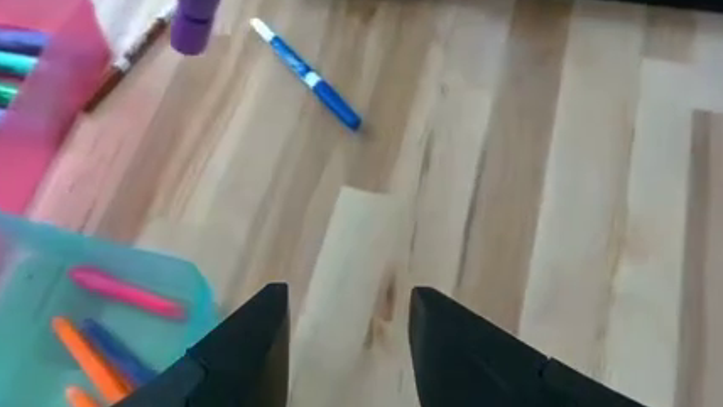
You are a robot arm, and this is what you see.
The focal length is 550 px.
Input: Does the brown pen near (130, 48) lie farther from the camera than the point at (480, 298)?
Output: Yep.
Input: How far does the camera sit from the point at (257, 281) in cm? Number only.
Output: 36.1
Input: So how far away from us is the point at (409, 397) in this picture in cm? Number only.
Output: 32.6
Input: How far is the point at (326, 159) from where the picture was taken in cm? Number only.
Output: 39.8
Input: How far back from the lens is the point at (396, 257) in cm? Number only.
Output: 36.4
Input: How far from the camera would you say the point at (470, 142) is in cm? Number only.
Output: 39.8
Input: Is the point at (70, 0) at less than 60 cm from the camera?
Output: Yep.
